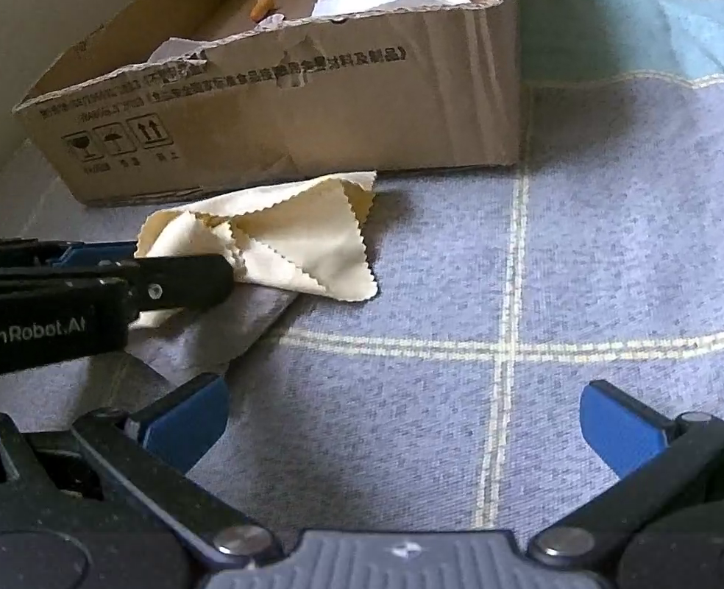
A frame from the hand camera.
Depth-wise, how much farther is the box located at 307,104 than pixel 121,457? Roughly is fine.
133 mm
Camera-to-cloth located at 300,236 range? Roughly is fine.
206 mm
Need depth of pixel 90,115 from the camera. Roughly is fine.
235 mm
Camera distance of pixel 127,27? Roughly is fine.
316 mm
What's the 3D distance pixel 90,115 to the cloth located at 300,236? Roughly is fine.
131 mm
